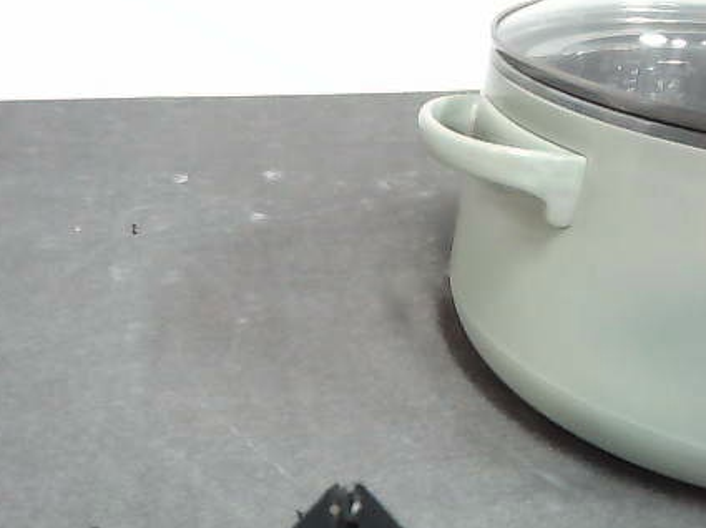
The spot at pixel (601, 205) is 10.8 centimetres above the tabletop.
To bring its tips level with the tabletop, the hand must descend 10.5 centimetres.
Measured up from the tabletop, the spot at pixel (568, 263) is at 8.5 centimetres.
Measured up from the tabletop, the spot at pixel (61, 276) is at 0.0 centimetres.
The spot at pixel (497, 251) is 7.4 centimetres above the tabletop.
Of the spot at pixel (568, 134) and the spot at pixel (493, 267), the spot at pixel (568, 134) is higher.
